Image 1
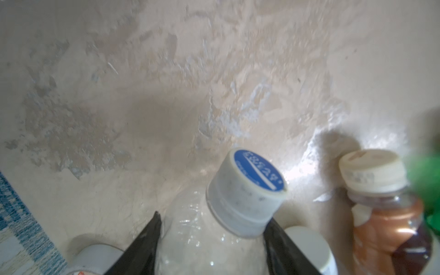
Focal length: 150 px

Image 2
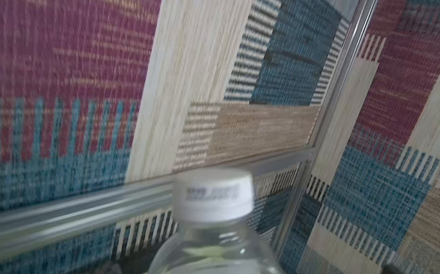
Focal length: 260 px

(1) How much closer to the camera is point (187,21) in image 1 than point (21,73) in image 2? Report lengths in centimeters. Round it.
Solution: 12 cm
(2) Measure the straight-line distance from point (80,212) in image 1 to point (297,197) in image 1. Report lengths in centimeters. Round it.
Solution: ~23 cm
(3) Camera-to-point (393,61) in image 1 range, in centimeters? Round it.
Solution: ~11 cm
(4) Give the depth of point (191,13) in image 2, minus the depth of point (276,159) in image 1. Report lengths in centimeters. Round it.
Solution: 18 cm
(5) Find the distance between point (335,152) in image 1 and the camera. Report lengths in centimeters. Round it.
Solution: ~13 cm
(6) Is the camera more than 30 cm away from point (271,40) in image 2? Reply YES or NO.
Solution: YES
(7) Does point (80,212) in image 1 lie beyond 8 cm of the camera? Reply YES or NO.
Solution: YES
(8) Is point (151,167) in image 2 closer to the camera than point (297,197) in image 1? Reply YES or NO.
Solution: NO
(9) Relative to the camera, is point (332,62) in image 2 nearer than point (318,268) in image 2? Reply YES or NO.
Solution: YES
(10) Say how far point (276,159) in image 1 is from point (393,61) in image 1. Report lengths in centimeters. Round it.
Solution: ~10 cm
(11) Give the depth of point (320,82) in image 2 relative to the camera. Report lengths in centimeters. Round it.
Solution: ~64 cm
